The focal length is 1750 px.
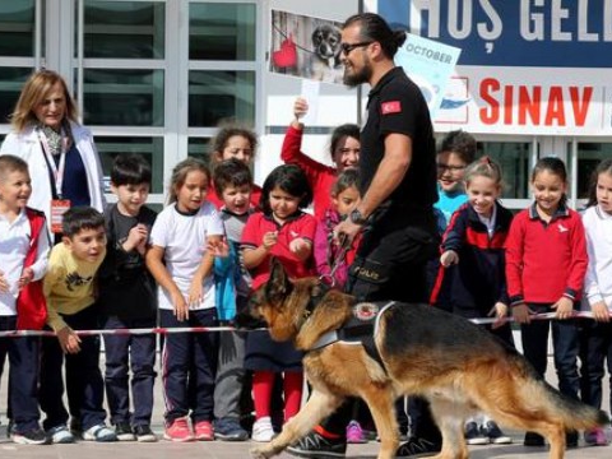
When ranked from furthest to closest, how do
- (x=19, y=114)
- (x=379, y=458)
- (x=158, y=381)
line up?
(x=158, y=381), (x=19, y=114), (x=379, y=458)

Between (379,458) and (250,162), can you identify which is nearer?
(379,458)

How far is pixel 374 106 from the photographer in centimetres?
874

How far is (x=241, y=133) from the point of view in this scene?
35.0 ft

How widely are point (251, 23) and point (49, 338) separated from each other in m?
5.27

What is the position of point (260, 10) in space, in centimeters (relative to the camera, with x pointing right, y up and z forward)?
(-37, 179, 1428)

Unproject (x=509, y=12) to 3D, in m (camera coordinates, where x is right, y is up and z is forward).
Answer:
(1.63, 1.74, 13.94)

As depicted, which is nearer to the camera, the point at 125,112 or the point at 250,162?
the point at 250,162

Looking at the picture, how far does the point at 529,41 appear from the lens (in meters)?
13.9

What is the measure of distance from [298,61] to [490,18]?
5.25 ft

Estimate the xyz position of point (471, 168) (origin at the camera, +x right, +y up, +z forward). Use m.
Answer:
(0.94, 0.35, 9.97)

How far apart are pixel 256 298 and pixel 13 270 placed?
1541 mm

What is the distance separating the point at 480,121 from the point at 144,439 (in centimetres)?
511

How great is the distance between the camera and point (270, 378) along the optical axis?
9.84m

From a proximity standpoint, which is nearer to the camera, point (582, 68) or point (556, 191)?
point (556, 191)

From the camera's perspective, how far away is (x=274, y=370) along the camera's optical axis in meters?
9.77

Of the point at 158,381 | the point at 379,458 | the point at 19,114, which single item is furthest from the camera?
the point at 158,381

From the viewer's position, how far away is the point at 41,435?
9.59 meters

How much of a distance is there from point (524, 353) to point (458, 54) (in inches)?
133

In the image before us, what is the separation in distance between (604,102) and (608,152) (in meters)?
0.55

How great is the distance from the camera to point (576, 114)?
45.7 ft

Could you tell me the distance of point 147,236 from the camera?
9834mm

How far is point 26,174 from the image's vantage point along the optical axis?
9489mm
